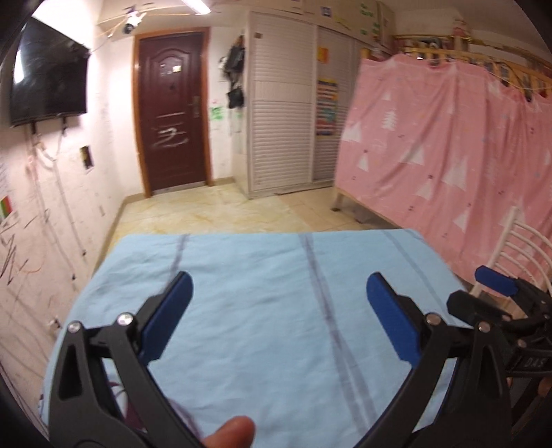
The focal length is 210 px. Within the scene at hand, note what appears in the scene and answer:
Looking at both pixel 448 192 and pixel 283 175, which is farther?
pixel 283 175

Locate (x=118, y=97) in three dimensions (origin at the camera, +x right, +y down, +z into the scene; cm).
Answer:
(-178.6, -134.1, 155.8)

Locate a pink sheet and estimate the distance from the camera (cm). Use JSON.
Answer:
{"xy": [449, 138], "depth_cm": 98.8}

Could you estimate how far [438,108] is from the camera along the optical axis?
99.2cm

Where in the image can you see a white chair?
(518, 248)

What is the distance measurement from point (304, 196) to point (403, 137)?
1.30 m

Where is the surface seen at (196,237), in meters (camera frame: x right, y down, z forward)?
(-0.143, 0.034, 0.347)

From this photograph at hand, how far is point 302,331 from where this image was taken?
0.666 feet

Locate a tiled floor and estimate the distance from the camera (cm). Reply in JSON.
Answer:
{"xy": [224, 210], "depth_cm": 203.4}

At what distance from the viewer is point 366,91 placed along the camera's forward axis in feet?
4.86

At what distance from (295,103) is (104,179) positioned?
2079 mm

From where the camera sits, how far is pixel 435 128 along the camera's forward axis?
105.9 cm

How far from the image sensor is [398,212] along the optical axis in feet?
4.55

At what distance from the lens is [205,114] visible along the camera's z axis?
2.17 m

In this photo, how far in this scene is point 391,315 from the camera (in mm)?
79

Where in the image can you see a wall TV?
[48, 72]

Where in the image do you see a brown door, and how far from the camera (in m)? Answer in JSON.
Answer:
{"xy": [173, 110], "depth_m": 2.012}

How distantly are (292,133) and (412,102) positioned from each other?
4.214ft

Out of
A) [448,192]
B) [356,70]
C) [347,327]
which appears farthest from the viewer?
[356,70]

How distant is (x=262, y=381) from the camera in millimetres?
150

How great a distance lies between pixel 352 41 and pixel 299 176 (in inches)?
76.39

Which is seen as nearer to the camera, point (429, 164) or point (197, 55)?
point (429, 164)

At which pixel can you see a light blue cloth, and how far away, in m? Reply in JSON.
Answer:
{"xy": [262, 310], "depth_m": 0.227}
